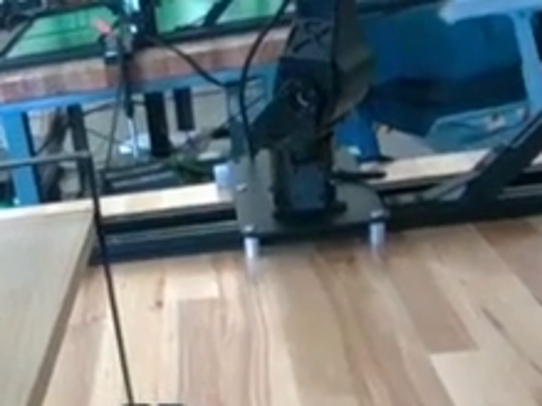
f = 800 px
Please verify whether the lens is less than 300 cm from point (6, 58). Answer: Yes.
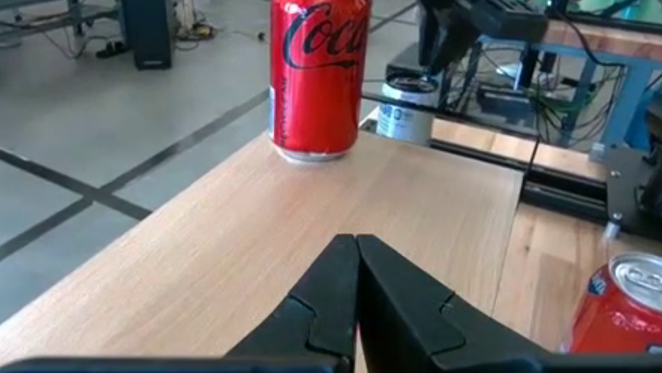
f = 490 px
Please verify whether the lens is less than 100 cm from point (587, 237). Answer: Yes.
